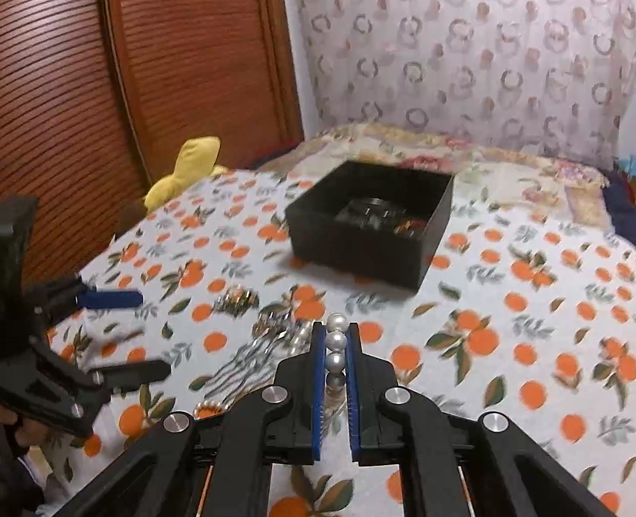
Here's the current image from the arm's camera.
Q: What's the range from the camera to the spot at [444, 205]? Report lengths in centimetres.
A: about 27 centimetres
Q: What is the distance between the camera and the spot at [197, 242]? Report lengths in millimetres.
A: about 372 millimetres
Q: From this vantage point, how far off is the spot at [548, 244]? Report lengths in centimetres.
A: about 27 centimetres
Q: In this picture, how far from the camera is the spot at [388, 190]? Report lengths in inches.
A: about 14 inches
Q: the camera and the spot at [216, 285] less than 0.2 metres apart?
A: no
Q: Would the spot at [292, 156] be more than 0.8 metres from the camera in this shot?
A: yes
